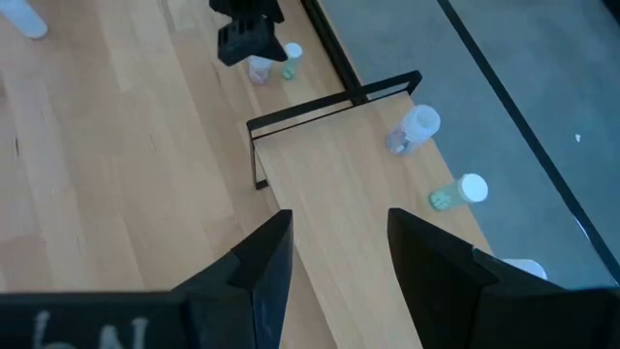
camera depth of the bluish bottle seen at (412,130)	12 inches
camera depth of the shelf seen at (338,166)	13 inches
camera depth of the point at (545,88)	68 inches
